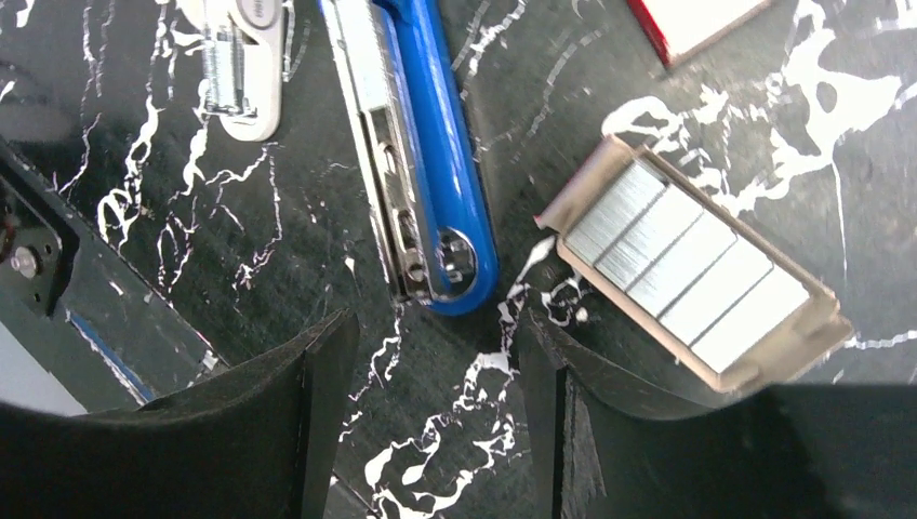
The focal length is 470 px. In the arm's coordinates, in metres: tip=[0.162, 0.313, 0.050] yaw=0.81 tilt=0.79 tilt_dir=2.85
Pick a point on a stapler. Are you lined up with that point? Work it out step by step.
Stapler: pixel (428, 210)
Going straight down, the gripper lands at: (464, 301)
Error right in the image ≈ -0.008 m
Error up in the image ≈ 0.033 m
Image right, in the arm's axes = (cos(yaw), sin(yaw)) = (cos(0.81), sin(0.81)) = (0.689, 0.724)
Image up, in the arm's axes = (-sin(yaw), cos(yaw)) = (-0.724, 0.689)
Move = error right · image right + error up · image up = -0.008 · (0.689, 0.724) + 0.033 · (-0.724, 0.689) = (-0.029, 0.017) m
Goal = tip + move = (0.162, 0.313) + (-0.029, 0.017) = (0.133, 0.330) m
Distance to move = √((-0.029)² + 0.017²) = 0.034 m
Lined up (within 0.02 m)? 0.034 ≥ 0.02, so no
